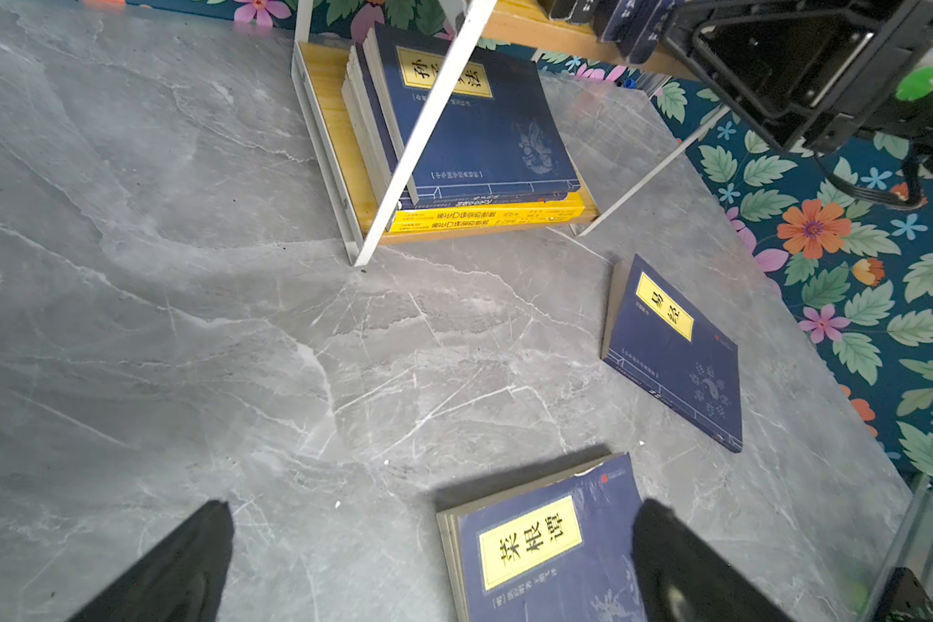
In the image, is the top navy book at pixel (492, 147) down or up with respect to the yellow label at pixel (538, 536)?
Up
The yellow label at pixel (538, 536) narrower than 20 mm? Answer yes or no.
No
